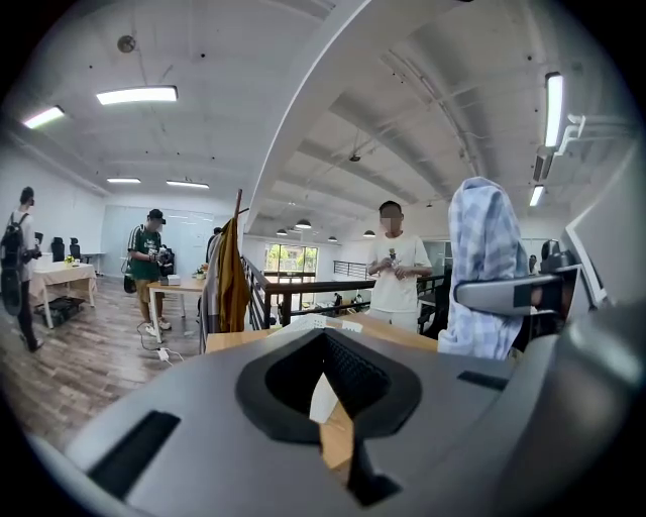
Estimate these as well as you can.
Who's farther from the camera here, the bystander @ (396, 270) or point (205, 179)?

point (205, 179)

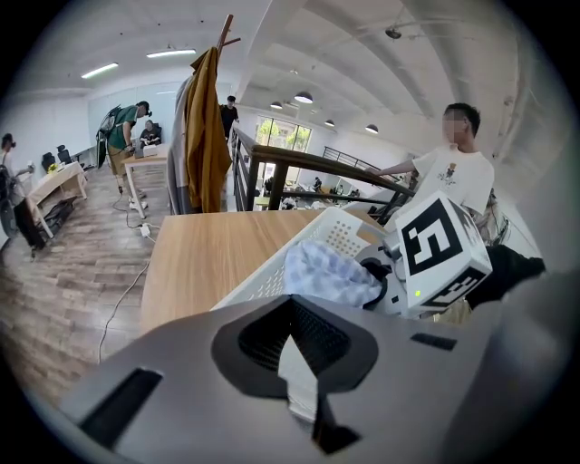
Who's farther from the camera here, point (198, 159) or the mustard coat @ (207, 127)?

point (198, 159)

